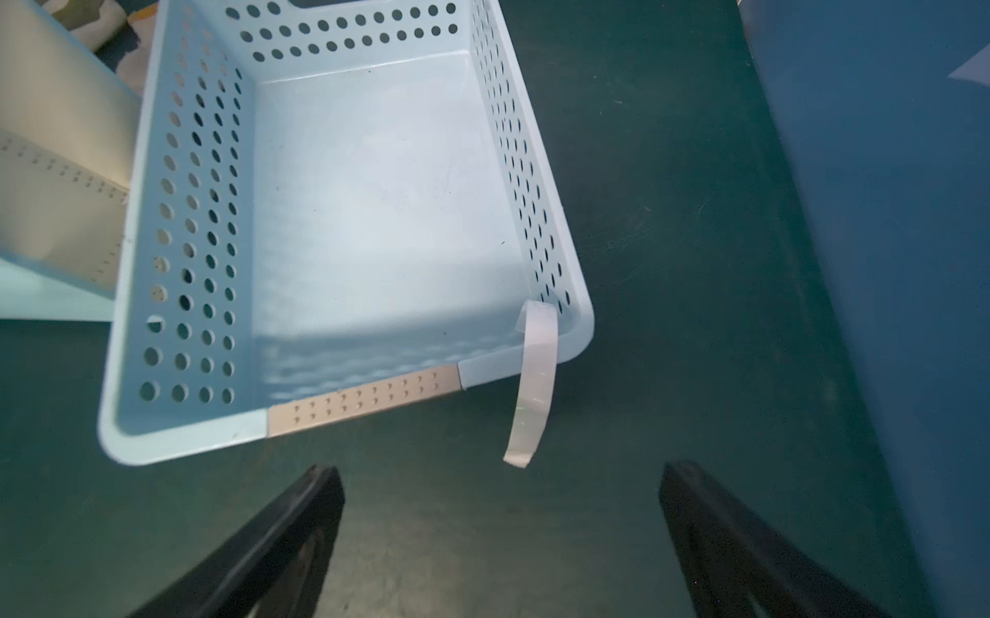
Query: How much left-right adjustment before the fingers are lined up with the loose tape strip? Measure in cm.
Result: 1.7 centimetres right
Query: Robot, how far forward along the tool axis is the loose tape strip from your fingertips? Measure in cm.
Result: about 6.3 centimetres
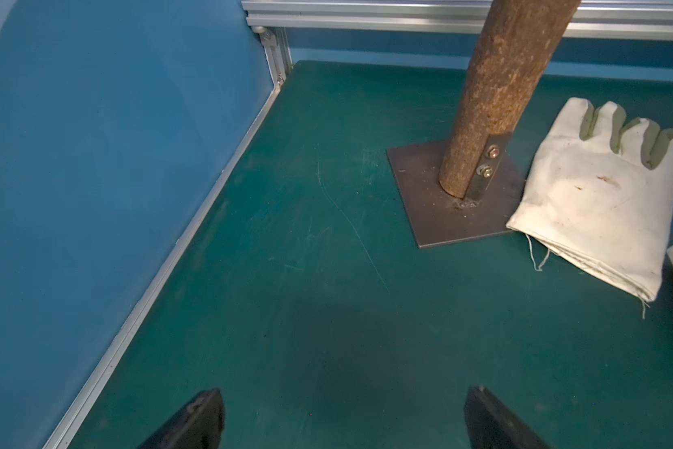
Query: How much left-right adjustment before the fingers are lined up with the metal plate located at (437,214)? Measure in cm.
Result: 9.5 centimetres right
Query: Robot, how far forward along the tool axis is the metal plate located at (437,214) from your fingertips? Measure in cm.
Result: about 20.2 centimetres
